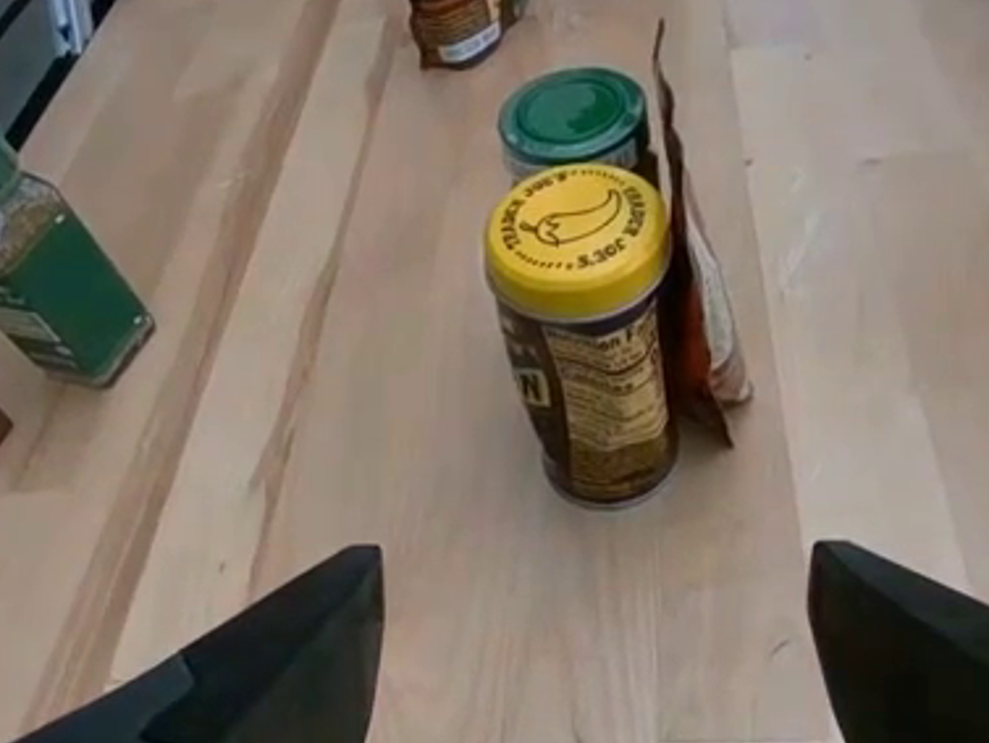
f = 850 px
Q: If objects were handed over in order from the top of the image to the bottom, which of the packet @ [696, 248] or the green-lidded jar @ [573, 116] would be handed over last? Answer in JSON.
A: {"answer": "the packet"}
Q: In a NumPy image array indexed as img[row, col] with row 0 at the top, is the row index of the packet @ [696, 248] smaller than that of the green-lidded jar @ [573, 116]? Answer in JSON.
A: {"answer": "no"}
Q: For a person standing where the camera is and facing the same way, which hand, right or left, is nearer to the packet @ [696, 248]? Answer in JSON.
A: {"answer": "right"}
